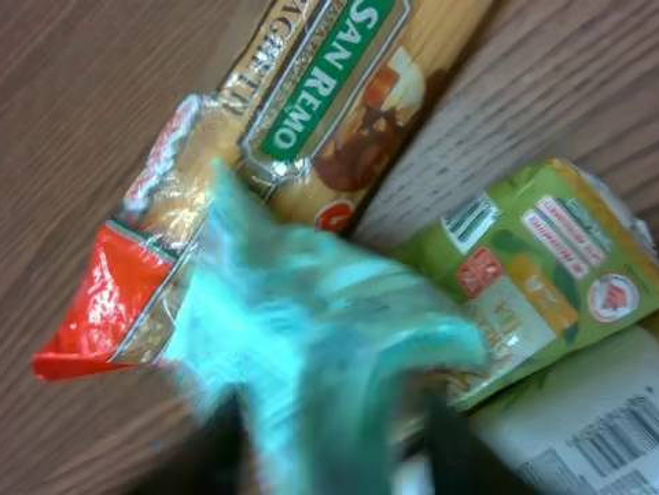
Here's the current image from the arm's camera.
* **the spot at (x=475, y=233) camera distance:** 14.5 cm
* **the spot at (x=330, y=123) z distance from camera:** 15.8 cm
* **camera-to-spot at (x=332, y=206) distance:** 17.2 cm
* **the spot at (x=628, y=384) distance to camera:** 12.8 cm
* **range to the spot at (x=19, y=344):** 27.6 cm
